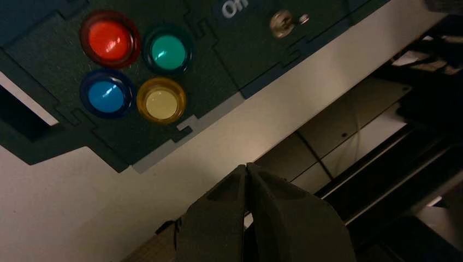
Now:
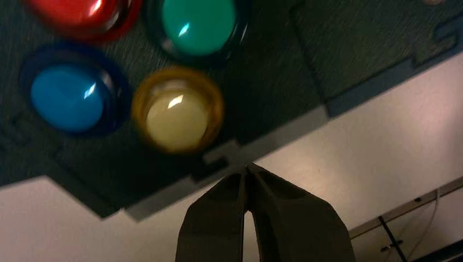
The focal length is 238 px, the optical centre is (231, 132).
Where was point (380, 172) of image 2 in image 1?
[283, 84]
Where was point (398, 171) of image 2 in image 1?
[298, 82]
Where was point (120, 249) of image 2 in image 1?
[53, 182]
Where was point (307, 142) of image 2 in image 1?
hidden
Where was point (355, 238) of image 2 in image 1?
[296, 177]
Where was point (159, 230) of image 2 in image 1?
[90, 157]
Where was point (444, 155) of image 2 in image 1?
[333, 65]
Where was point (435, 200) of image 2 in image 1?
[357, 132]
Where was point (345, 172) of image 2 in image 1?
hidden
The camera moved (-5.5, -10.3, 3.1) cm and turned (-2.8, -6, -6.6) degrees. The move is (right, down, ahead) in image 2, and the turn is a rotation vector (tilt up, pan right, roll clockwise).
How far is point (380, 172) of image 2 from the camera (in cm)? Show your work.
In image 1: (283, 84)
Lens distortion: small
Without the rotation = (283, 84) rotated by (2.8, 6, 6.6) degrees = (317, 78)
Parallax in y = 78 - 172 = -94 px
Pixels from centre = 78 - 132 = -54 px
Depth = (focal length * move down - pixels from centre * move ahead) / parallax = (238 * (-10.3) - (-54) * 3.1) / (-94) = (-2451.4 - (-167.4)) / (-94) = -2284 / (-94) = 24.3 cm
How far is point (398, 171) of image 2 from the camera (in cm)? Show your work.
In image 1: (298, 82)
Lens distortion: small
Without the rotation = (298, 82) rotated by (2.8, 6, 6.6) degrees = (333, 78)
Parallax in y = 78 - 171 = -93 px
Pixels from centre = 78 - 132 = -54 px
Depth = (focal length * move down - pixels from centre * move ahead) / parallax = (238 * (-10.3) - (-54) * 3.1) / (-93) = (-2451.4 - (-167.4)) / (-93) = -2284 / (-93) = 24.6 cm
